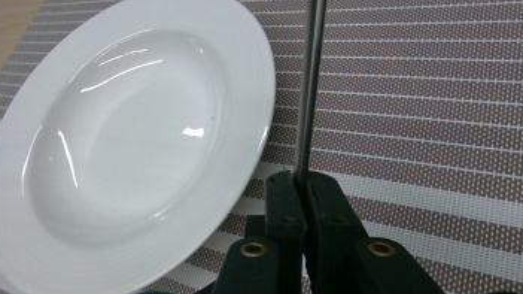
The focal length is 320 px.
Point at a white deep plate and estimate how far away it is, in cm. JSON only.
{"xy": [125, 138], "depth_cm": 22.4}
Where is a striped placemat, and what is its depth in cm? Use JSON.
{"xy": [437, 109], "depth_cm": 16.9}
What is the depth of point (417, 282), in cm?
6.1
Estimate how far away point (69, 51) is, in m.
0.241
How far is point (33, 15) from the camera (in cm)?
35.0
